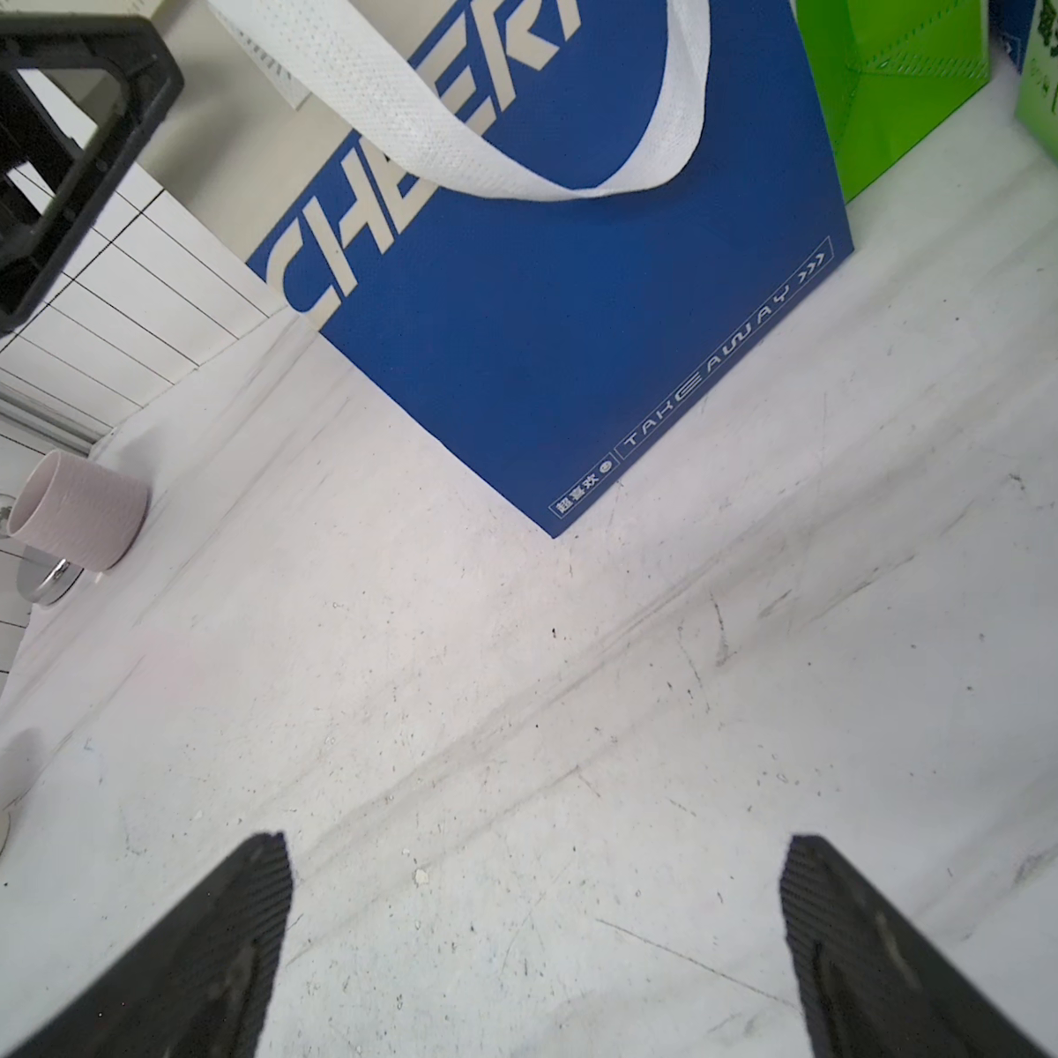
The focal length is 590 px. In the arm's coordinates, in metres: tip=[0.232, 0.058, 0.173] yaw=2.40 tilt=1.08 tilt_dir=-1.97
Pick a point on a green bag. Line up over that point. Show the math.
Green bag: pixel (897, 56)
Going straight down, the gripper lands at: (773, 879)
Offset right in the image ~ 0.120 m
Offset up in the image ~ 0.294 m
Image right, in the arm's axes = (cos(yaw), sin(yaw)) = (cos(2.40), sin(2.40)) = (-0.737, 0.675)
Image up, in the arm's axes = (-sin(yaw), cos(yaw)) = (-0.675, -0.737)
Move = offset right * image right + offset up * image up = 0.120 * (-0.737, 0.675) + 0.294 * (-0.675, -0.737) = (-0.287, -0.136) m
New position = tip + move = (0.232, 0.058) + (-0.287, -0.136) = (-0.055, -0.078) m
Length of the move = sqrt((-0.287)**2 + (-0.136)**2) = 0.318 m
Lined up before moving (within 0.02 m)? 0.318 >= 0.02, so no
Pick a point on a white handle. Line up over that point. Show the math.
White handle: pixel (322, 38)
Going straight down, the gripper lands at: (773, 879)
Offset right in the image ~ -0.038 m
Offset up in the image ~ 0.190 m
Image right, in the arm's axes = (cos(yaw), sin(yaw)) = (cos(2.40), sin(2.40)) = (-0.737, 0.675)
Image up, in the arm's axes = (-sin(yaw), cos(yaw)) = (-0.675, -0.737)
Move = offset right * image right + offset up * image up = -0.038 * (-0.737, 0.675) + 0.190 * (-0.675, -0.737) = (-0.100, -0.166) m
New position = tip + move = (0.232, 0.058) + (-0.100, -0.166) = (0.132, -0.108) m
Length of the move = sqrt((-0.100)**2 + (-0.166)**2) = 0.194 m
Lined up before moving (within 0.02 m)? 0.194 >= 0.02, so no
